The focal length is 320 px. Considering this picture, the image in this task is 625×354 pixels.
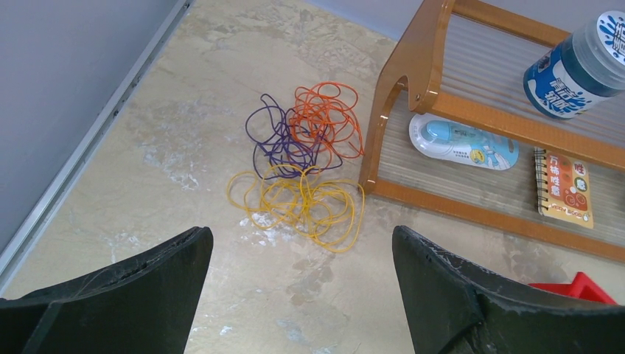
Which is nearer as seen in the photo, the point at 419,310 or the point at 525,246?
the point at 419,310

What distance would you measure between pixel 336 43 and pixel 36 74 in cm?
36.4

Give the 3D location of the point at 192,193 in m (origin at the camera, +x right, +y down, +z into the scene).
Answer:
(-0.146, 0.016, 0.372)

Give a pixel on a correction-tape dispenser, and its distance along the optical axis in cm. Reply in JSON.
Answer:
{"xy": [463, 144], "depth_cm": 43.0}

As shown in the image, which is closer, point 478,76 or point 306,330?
point 478,76

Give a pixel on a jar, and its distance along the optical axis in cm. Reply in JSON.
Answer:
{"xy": [578, 70], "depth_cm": 25.6}

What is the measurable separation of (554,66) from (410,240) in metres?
0.259

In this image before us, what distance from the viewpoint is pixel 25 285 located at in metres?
0.316

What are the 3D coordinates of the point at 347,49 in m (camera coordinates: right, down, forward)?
(0.045, -0.197, 0.476)

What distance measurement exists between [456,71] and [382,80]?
0.137 metres

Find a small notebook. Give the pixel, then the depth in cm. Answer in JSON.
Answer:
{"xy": [566, 188], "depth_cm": 43.4}

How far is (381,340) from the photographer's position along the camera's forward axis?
0.361 meters

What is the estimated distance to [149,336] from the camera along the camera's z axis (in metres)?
0.092

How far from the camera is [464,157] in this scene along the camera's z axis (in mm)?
429

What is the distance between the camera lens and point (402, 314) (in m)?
0.373

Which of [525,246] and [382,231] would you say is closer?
[382,231]

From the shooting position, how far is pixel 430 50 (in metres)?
0.283

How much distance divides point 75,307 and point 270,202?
0.321 meters

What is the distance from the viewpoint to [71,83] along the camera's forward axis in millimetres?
361

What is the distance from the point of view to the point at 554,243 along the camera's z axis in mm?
415
